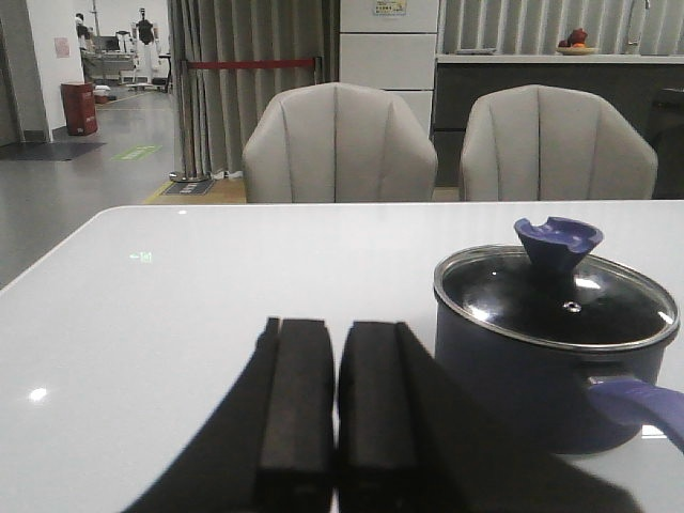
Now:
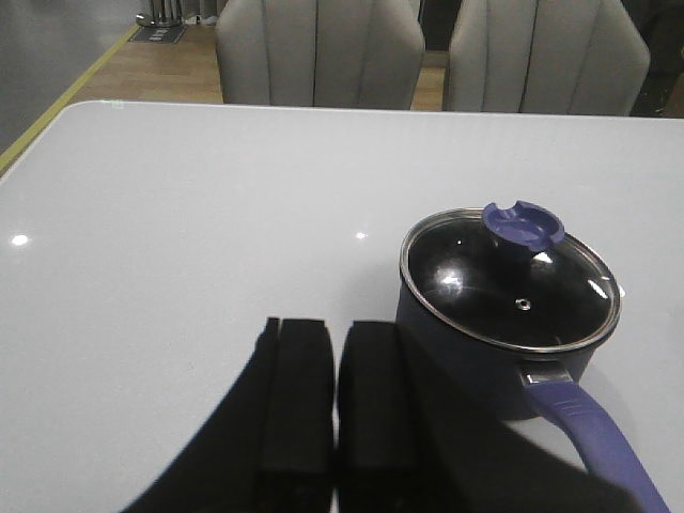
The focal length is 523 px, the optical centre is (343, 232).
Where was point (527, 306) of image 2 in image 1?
[576, 308]
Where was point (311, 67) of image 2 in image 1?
[332, 185]
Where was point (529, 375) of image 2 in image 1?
[591, 377]
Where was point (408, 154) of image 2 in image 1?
[432, 233]
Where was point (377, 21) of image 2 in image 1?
[391, 140]
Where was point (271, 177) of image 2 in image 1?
[298, 255]
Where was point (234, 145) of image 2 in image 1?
[261, 232]
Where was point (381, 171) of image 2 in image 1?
[405, 246]
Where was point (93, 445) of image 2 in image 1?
[106, 487]
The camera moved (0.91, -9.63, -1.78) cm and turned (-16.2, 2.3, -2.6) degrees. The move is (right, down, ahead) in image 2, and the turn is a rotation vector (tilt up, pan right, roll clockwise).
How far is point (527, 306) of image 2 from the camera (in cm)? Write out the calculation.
Same point in image 1: (576, 308)
Lens distortion: small
Without the rotation = (576, 308) rotated by (16.2, -2.3, 2.6) degrees = (550, 169)
Parallax in y = 169 - 306 = -137 px
Pixels from centre = 169 - 232 = -63 px
Depth = (focal length * move down - pixels from centre * move ahead) / parallax = (523 * (-9.63) - (-63) * (-1.78)) / (-137) = (-5036.49 - 112.14) / (-137) = -5148.63 / (-137) = 37.6 cm
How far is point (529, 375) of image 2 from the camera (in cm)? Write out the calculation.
Same point in image 1: (591, 377)
Lens distortion: small
Without the rotation = (591, 377) rotated by (16.2, -2.3, 2.6) degrees = (554, 234)
Parallax in y = 234 - 375 = -141 px
Pixels from centre = 234 - 232 = 2 px
Depth = (focal length * move down - pixels from centre * move ahead) / parallax = (523 * (-9.63) - 2 * (-1.78)) / (-141) = (-5036.49 - (-3.56)) / (-141) = -5032.93 / (-141) = 35.7 cm
